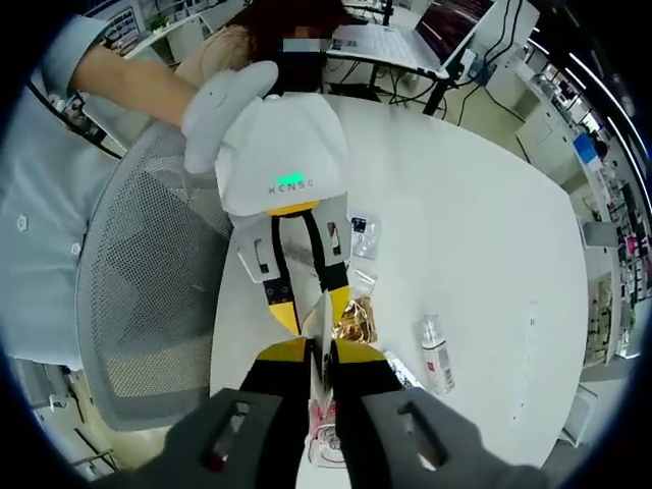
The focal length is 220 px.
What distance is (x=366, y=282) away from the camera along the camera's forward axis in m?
0.283

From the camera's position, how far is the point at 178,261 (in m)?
0.257

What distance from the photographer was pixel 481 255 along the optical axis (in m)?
0.308

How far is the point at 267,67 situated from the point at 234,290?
0.865 feet

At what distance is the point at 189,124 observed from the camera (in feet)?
0.207

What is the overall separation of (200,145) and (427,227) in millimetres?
328

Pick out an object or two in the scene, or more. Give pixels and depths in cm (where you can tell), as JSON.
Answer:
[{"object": "clear sachet", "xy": [362, 236]}, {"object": "tube", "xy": [320, 331]}, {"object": "laptop", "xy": [402, 35]}, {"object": "counter", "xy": [479, 234], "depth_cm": 32.0}, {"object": "crumpled gold wrapper", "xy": [357, 321], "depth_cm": 24.8}, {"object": "small bottle", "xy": [436, 352], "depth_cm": 22.9}]

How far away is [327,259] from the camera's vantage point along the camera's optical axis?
0.559ft

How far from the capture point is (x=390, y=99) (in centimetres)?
148.6

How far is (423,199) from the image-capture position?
333 millimetres

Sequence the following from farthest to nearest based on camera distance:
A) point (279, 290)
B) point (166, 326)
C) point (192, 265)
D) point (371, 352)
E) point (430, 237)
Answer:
point (430, 237), point (192, 265), point (166, 326), point (279, 290), point (371, 352)

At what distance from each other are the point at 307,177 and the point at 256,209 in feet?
0.080

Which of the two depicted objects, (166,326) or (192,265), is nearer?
(166,326)

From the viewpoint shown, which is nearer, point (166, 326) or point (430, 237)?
point (166, 326)

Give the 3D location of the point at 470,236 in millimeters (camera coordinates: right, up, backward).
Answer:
(259, 13, -317)

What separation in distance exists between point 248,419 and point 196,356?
32.4cm

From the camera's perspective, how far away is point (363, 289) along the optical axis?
279mm

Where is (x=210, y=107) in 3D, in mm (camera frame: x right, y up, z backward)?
(-43, 52, -61)
